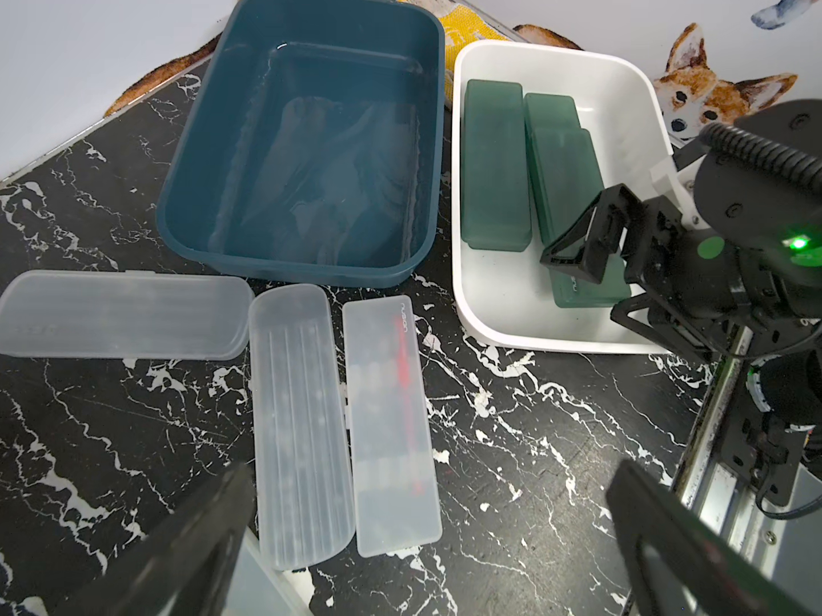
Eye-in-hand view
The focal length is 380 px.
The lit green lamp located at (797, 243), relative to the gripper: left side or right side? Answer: right
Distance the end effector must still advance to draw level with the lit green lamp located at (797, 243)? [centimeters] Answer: 6.7
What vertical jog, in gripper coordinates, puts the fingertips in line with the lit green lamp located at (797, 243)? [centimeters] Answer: up: 3.1
